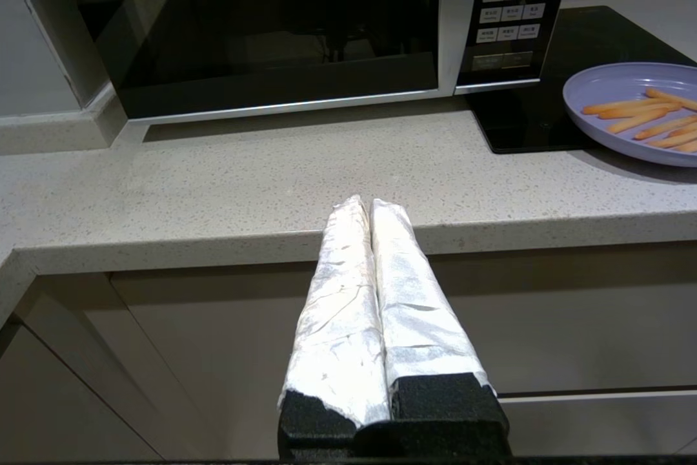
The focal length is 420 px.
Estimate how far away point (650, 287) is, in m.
0.420
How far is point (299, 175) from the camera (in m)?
0.427
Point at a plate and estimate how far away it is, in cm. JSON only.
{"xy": [611, 82], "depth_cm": 47.7}
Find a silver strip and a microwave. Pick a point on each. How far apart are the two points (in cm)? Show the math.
Silver strip: pixel (490, 86), depth ~ 46.7 cm
Microwave: pixel (210, 59), depth ~ 45.6 cm
Gap in the image plane ~ 31.3 cm
Depth gap = 46.7 - 45.6 = 1.1 cm
Total distance = sqrt(gap in the image plane**2 + depth gap**2) = sqrt(31.3**2 + 1.1**2) = 31.3 cm
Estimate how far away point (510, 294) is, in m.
0.431
